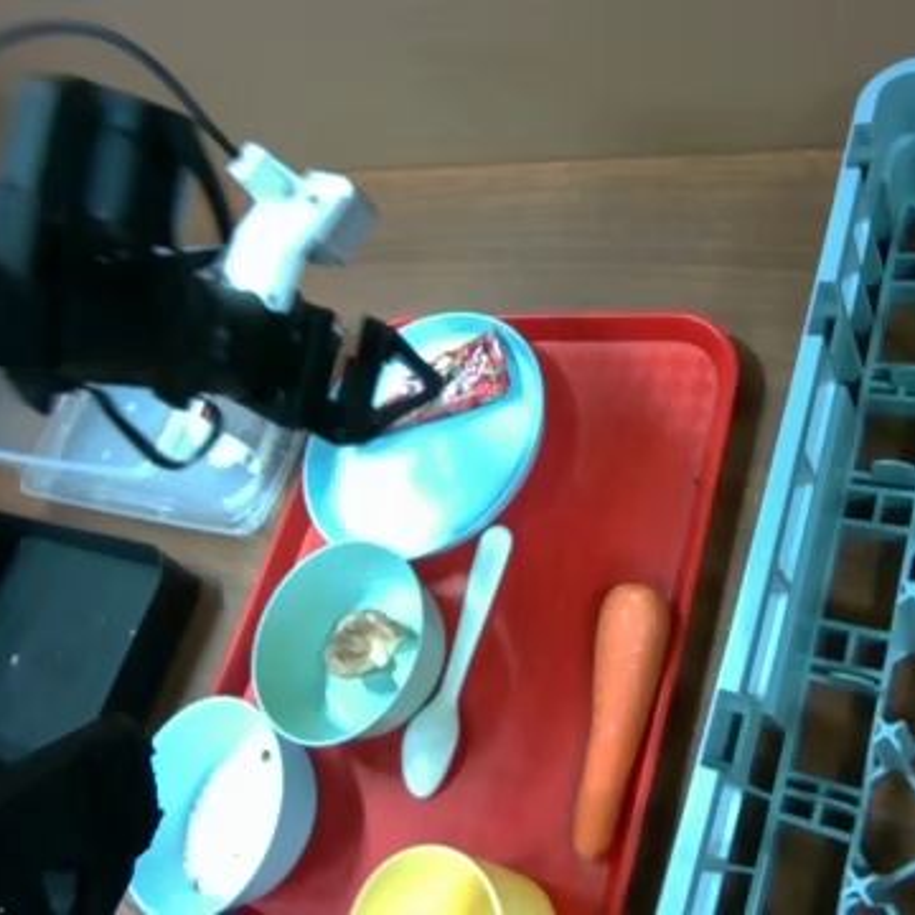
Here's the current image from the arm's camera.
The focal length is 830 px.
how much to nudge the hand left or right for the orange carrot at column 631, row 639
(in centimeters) 4.3 cm right to line up with the orange carrot at column 631, row 639.
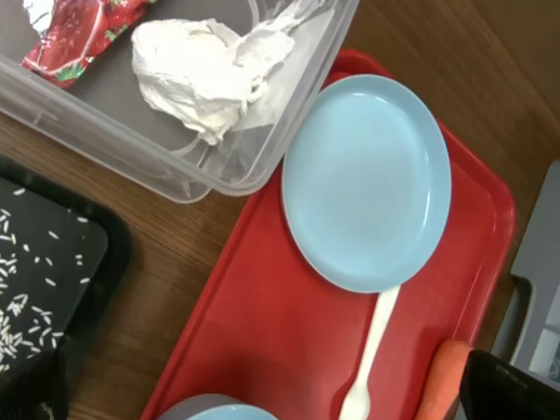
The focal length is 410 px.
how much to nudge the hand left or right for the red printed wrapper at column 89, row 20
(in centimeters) 10.8 cm left to line up with the red printed wrapper at column 89, row 20.
